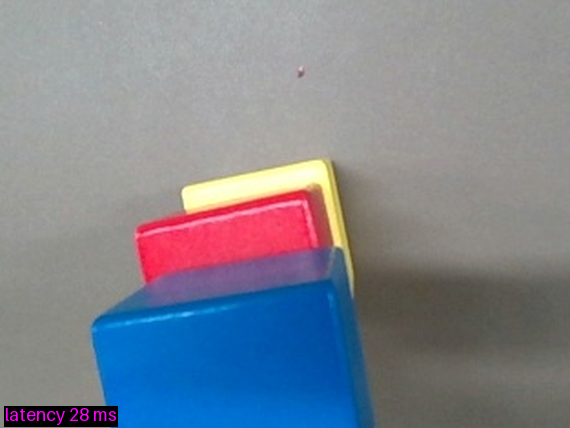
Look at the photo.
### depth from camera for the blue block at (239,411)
5.4 inches.

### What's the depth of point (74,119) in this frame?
11.3 inches.

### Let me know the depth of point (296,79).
10.8 inches.

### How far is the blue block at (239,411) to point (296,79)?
6.5 inches.

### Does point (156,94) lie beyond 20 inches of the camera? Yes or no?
No.

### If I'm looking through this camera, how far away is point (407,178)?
10.8 inches.

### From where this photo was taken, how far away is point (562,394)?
10.8 inches.

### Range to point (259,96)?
10.9 inches.

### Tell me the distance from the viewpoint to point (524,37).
10.4 inches.

